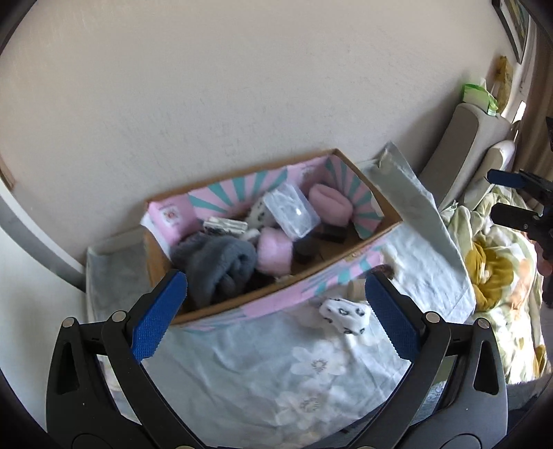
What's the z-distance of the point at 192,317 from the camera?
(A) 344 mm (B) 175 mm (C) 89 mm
B
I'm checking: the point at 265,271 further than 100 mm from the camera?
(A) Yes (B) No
A
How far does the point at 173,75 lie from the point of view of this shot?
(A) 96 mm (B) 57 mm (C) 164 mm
C
